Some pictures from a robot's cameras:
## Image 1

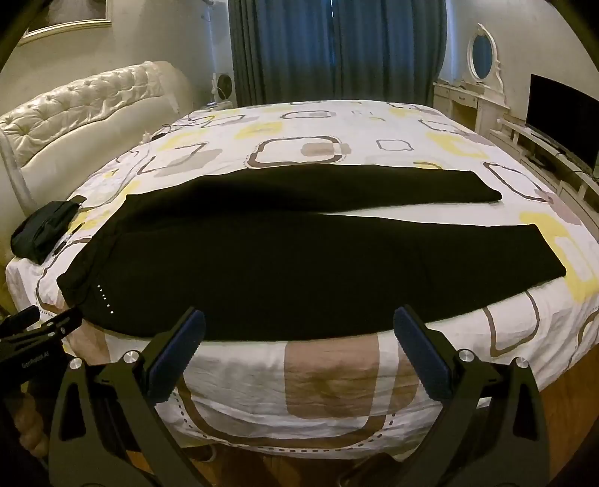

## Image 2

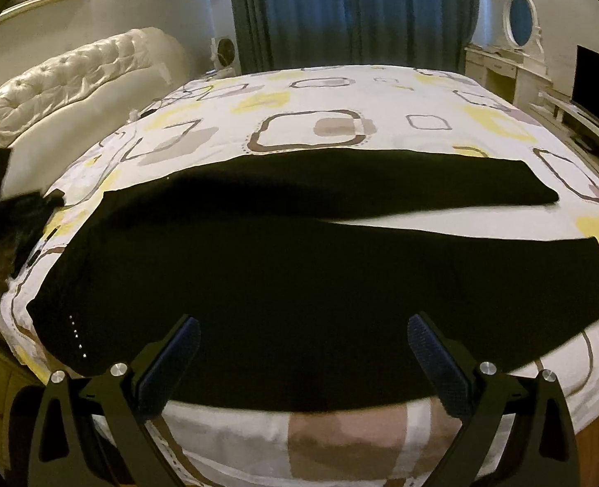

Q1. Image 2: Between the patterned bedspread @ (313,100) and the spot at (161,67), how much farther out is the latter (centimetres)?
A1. 45.3 cm

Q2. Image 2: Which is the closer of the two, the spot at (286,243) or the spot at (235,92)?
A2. The spot at (286,243)

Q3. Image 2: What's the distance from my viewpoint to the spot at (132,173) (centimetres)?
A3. 50.8 cm

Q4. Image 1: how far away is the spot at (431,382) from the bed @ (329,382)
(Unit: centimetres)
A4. 14.1 cm

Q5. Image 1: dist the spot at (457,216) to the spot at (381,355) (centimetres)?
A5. 28.8 cm

